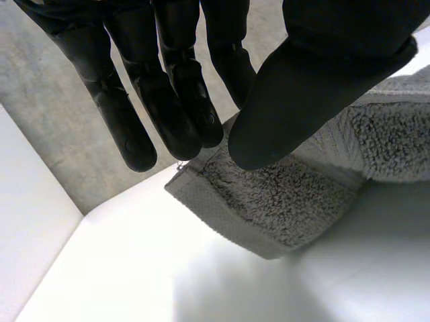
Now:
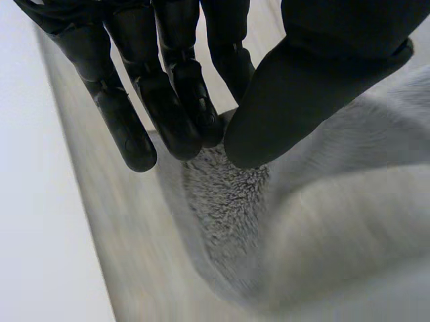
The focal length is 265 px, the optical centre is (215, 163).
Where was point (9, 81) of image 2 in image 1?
out of view
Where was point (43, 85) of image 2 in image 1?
out of view
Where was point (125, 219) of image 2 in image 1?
[37, 88]
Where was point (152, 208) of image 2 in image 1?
[62, 74]
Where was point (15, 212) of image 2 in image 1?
out of view
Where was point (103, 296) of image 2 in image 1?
[36, 160]
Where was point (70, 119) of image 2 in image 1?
out of view
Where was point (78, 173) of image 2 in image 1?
out of view
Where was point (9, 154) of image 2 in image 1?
out of view
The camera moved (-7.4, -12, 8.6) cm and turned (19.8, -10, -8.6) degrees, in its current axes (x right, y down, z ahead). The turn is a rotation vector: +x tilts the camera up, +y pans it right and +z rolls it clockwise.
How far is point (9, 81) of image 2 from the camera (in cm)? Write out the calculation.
In image 1: out of view, so can't triangulate
Depth ≈ 53.9 cm
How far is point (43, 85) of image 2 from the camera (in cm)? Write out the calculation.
In image 1: out of view, so can't triangulate
Depth ≈ 58.7 cm
